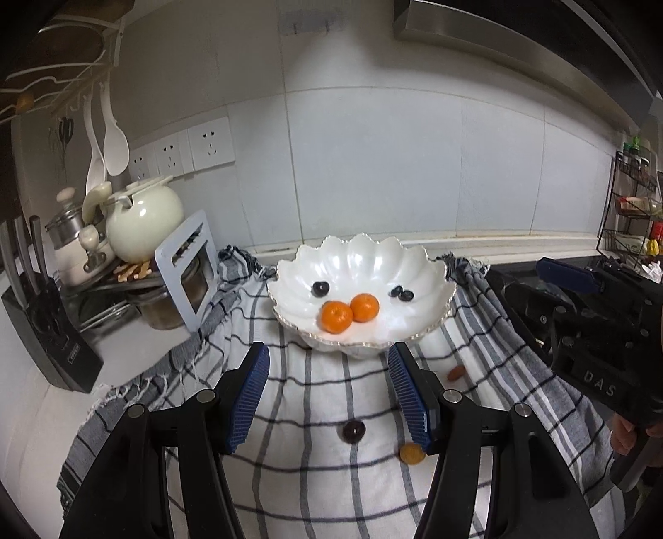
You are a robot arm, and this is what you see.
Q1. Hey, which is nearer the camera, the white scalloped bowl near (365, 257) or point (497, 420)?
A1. Point (497, 420)

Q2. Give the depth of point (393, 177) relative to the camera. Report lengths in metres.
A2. 0.448 m

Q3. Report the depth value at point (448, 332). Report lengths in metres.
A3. 0.353 m

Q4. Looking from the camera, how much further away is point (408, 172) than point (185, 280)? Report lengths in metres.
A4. 0.058 m

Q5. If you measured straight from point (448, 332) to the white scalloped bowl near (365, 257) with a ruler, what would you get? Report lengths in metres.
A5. 0.216 m

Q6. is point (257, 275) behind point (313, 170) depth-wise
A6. Yep

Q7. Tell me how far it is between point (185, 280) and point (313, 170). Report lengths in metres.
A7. 0.300 m

